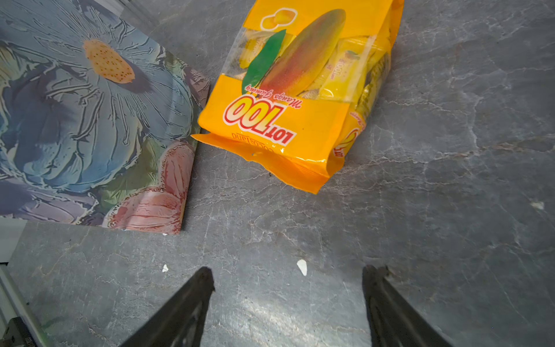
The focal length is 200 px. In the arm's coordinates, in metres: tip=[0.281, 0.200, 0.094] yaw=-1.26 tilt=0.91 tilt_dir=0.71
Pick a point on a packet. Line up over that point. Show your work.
Packet: pixel (286, 112)
Spot straight below the gripper: (327, 263)
Error right in the image: about -0.008 m
Error up in the image: about 0.103 m
Image right, in the arm's axes = (cos(yaw), sin(yaw)) = (cos(-1.26), sin(-1.26)) = (0.306, -0.952)
Image up, in the arm's axes = (-sin(yaw), cos(yaw)) = (0.952, 0.306)
Move = error right * image right + error up * image up = -0.008 * (0.306, -0.952) + 0.103 * (0.952, 0.306) = (0.096, 0.039) m
New position = tip + move = (0.281, 0.200) + (0.096, 0.039) = (0.377, 0.239) m
Length of the move = sqrt(0.096^2 + 0.039^2) = 0.104 m
Lined up before moving (within 0.02 m)? 0.104 >= 0.02, so no
